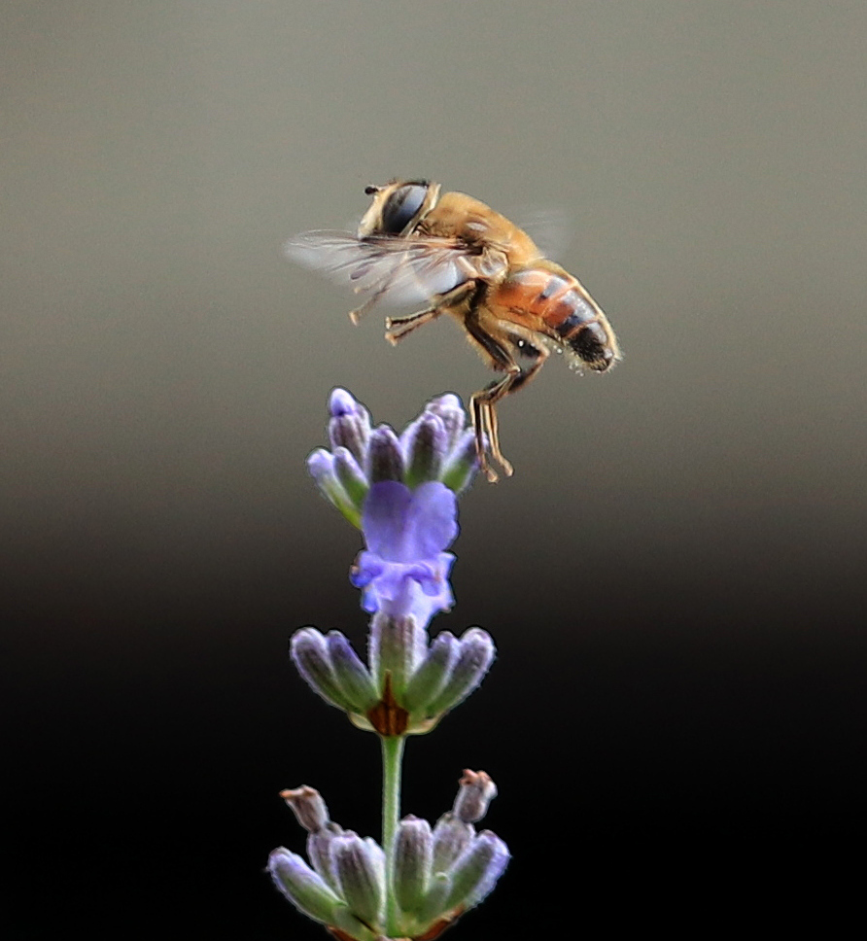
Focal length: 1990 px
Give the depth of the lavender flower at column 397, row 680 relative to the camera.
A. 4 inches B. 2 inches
A
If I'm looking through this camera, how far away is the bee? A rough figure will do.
4 inches
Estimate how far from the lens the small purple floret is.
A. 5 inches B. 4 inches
B
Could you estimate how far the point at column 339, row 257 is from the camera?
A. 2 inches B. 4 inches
B
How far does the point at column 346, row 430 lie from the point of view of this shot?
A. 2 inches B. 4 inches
B
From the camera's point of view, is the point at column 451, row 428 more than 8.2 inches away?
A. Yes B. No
B
